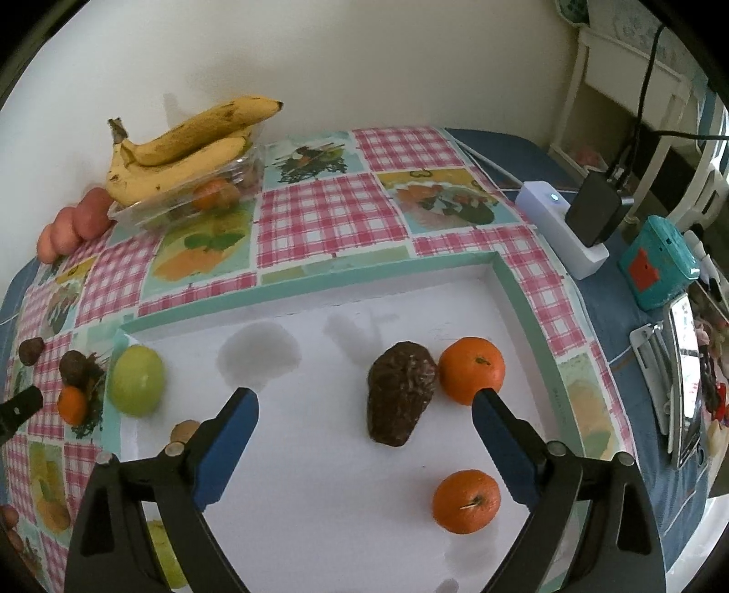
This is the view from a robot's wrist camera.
Relative to the camera, the white tray near (319, 479) sits at a depth of 136 millimetres.
The camera is separated from the green apple near (136, 385) by 130 millimetres.
From the green apple near (136, 385) to the white tray near (319, 479) it is 129 millimetres.
Depth-wise, of the dark wrinkled avocado near (401, 392) and the spot at (194, 289), the nearer is the dark wrinkled avocado near (401, 392).
